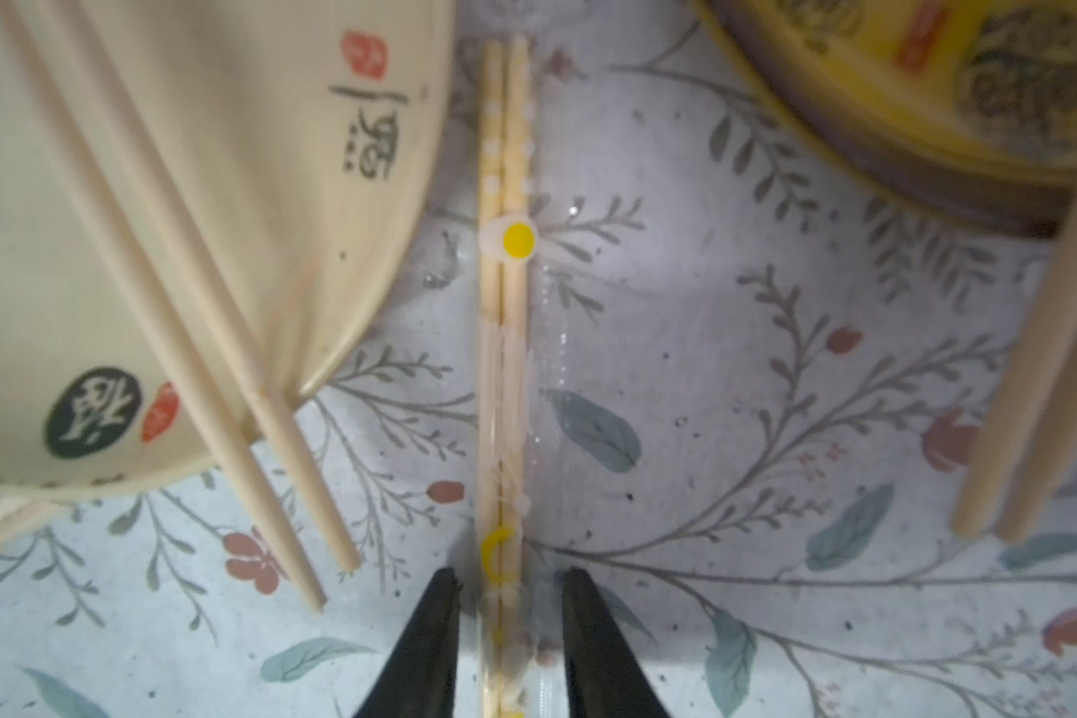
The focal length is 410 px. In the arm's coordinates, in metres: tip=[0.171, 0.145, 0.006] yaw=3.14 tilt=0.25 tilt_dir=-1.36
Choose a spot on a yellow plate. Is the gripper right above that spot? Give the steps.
Yellow plate: at (291, 98)
Going straight down, the gripper lands at: (513, 594)
Error right in the picture: about -0.039 m
Error up in the picture: about 0.096 m
Picture right, in the arm's axes = (cos(yaw), sin(yaw)) = (cos(3.14), sin(3.14)) = (-1.000, 0.002)
Picture up, in the arm's axes = (-sin(yaw), cos(yaw)) = (-0.002, -1.000)
Move = error right * picture right + error up * picture up = -0.039 * (-1.000, 0.002) + 0.096 * (-0.002, -1.000) = (0.039, -0.096) m
Goal = tip + move = (0.171, 0.145) + (0.039, -0.096) = (0.210, 0.049) m
Distance to move = sqrt(0.039^2 + (-0.096)^2) = 0.104 m
Lined up (within 0.02 m)? 0.104 >= 0.02, so no
